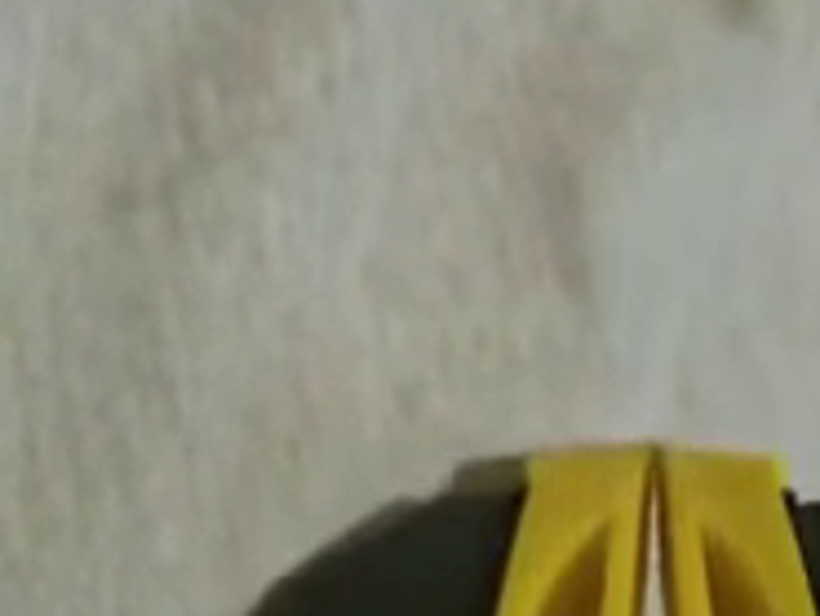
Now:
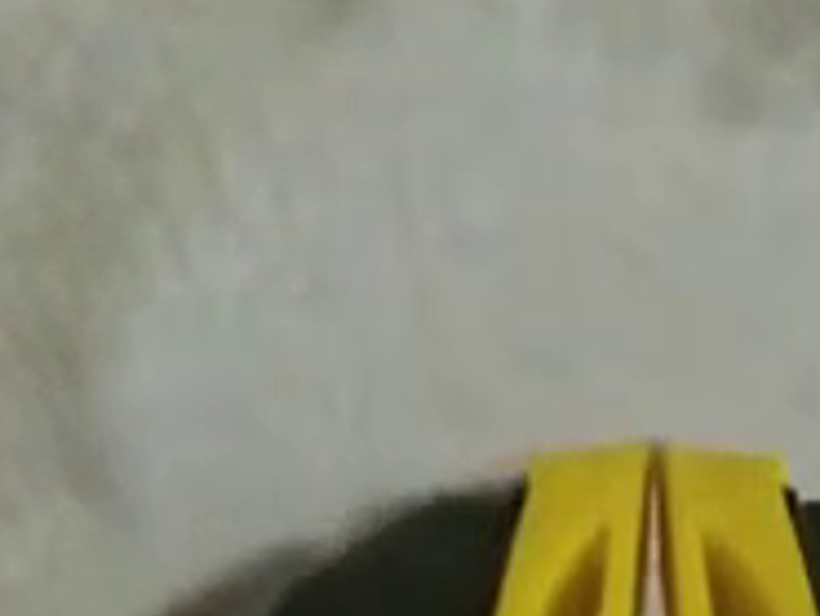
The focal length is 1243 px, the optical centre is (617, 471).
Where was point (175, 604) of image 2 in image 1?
[612, 400]
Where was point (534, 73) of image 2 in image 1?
[807, 124]
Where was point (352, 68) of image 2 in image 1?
[739, 67]
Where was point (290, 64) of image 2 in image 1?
[708, 44]
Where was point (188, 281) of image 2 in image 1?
[644, 168]
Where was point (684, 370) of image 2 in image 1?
out of view
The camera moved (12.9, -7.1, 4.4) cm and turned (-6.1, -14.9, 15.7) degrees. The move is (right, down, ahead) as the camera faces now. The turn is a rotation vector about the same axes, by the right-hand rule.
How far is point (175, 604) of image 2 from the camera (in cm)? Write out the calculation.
In image 1: (612, 400)
Lens distortion: too large to triangulate
Estimated depth ≈ 19.9 cm
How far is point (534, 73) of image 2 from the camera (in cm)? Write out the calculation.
In image 1: (807, 124)
Lens distortion: too large to triangulate
Estimated depth ≈ 27.9 cm
